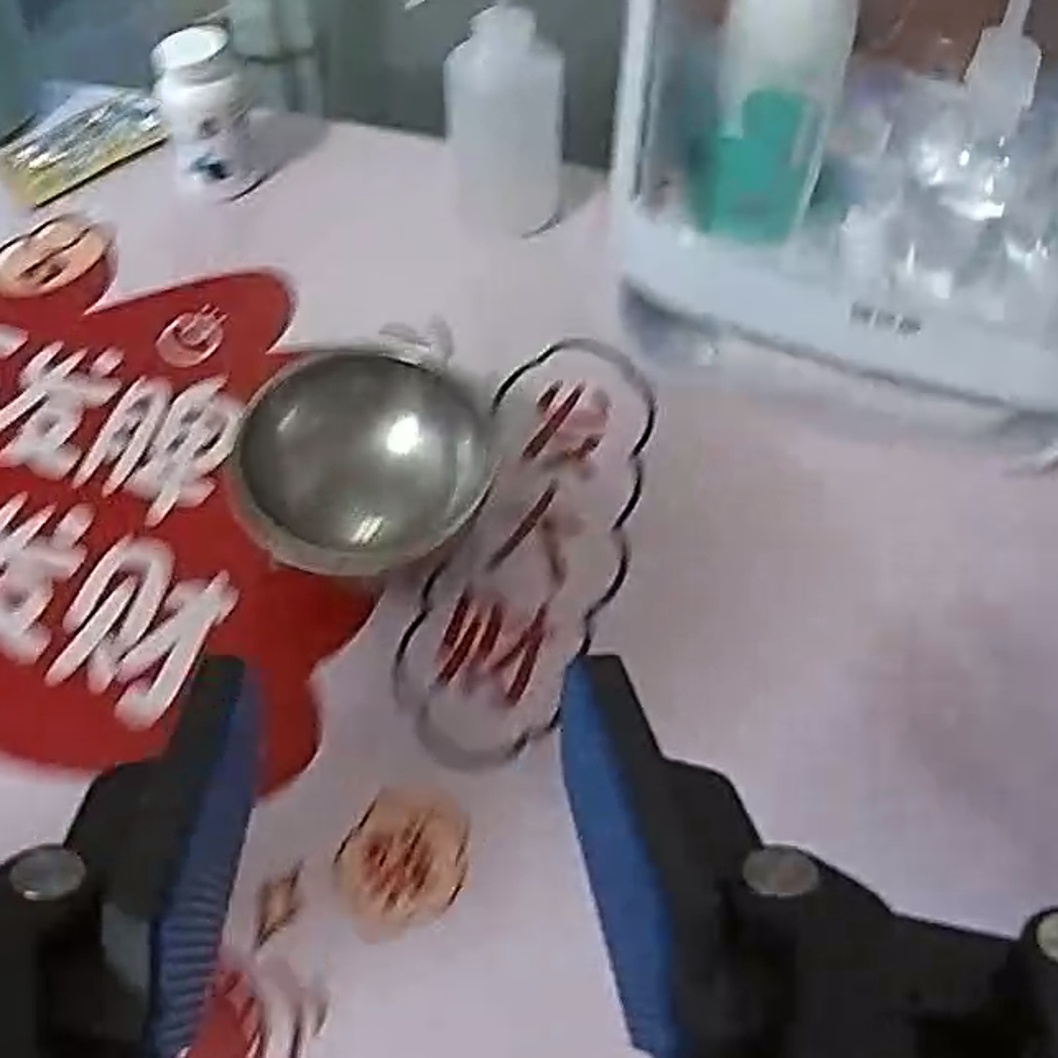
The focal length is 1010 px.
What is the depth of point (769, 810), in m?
0.368
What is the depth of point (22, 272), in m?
0.581
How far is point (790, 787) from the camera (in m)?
0.373
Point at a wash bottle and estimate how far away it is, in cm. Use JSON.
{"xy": [507, 107], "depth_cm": 49.8}
